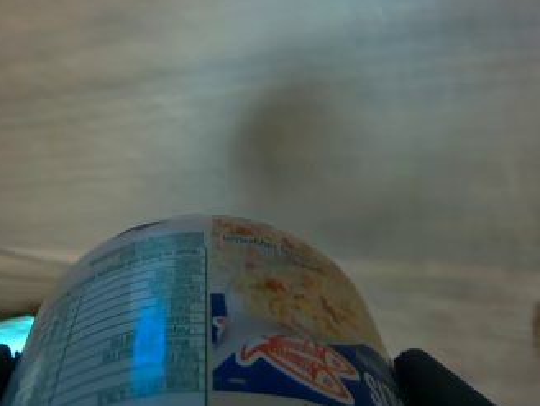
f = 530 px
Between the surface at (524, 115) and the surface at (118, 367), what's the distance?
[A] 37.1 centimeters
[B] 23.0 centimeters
[B]
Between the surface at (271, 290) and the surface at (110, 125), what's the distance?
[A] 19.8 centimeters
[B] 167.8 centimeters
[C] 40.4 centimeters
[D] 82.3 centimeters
[A]
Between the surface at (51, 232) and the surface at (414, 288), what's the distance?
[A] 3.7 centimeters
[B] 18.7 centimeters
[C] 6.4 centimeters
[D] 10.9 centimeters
[B]
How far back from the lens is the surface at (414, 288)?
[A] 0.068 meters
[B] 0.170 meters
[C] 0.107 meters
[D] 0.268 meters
[D]
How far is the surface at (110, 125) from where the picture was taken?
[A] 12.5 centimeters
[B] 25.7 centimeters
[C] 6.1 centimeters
[B]
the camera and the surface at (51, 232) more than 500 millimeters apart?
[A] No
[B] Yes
[A]
